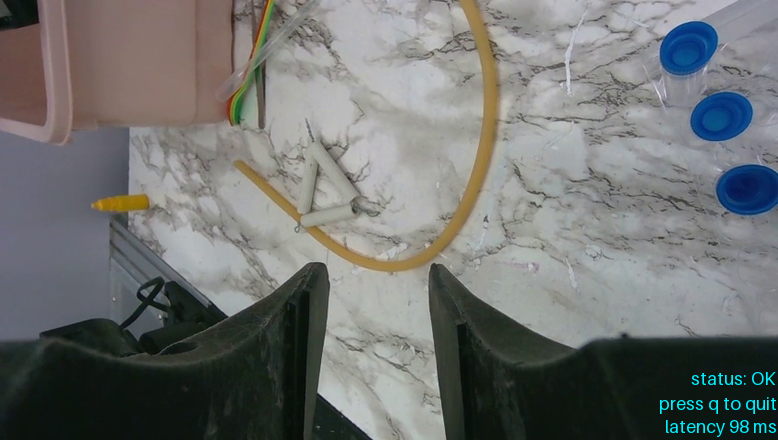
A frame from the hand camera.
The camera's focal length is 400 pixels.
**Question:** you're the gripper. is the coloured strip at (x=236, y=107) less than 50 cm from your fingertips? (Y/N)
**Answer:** Y

